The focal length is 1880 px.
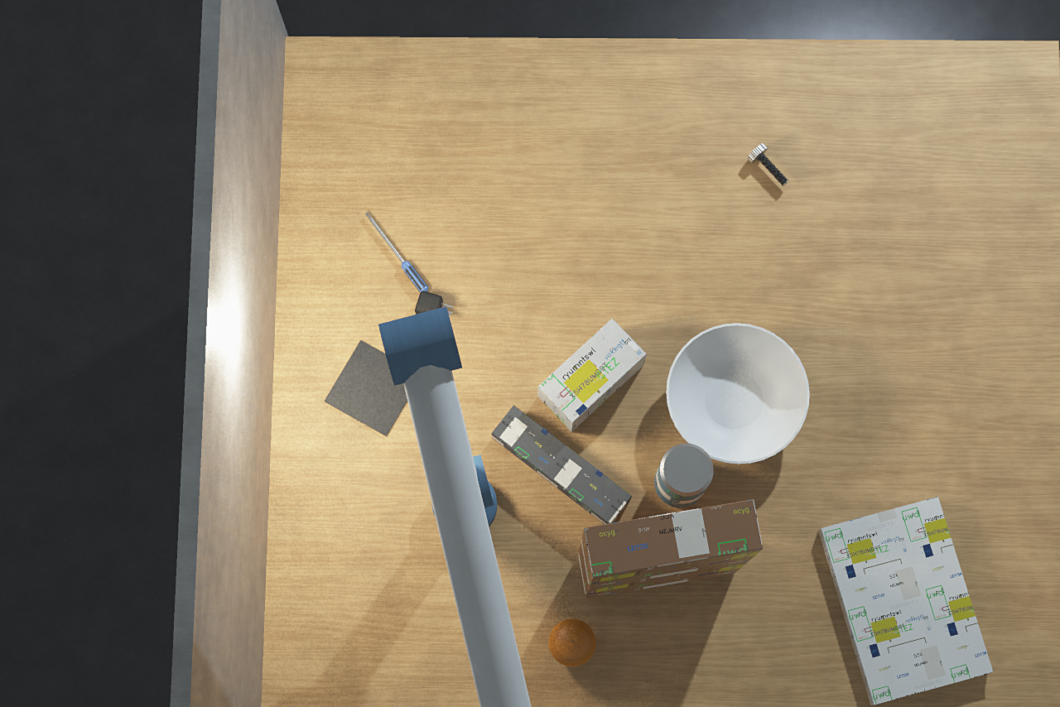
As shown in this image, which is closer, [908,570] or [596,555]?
[596,555]

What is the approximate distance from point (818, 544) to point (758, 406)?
193 millimetres

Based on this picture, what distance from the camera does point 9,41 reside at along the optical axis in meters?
3.524

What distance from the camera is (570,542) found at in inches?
95.10

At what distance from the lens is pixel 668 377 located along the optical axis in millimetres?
2404

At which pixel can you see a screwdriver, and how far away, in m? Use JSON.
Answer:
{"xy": [405, 264], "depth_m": 2.478}

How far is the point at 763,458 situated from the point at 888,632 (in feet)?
0.886

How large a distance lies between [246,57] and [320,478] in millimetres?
558

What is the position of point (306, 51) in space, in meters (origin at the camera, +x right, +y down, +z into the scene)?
(-0.303, -0.410, 2.553)

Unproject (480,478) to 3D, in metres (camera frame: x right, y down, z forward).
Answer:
(-0.058, 0.147, 2.218)

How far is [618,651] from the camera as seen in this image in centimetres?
238.7

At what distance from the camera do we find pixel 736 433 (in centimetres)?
243.9

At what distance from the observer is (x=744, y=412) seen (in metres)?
2.445

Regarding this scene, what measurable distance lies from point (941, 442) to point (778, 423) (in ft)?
0.706

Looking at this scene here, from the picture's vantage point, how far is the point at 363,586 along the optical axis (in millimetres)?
2405

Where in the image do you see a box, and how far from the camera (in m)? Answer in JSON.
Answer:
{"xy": [591, 375], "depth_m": 2.386}

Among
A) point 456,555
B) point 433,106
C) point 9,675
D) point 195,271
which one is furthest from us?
point 9,675

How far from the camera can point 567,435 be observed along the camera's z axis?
244.4 centimetres
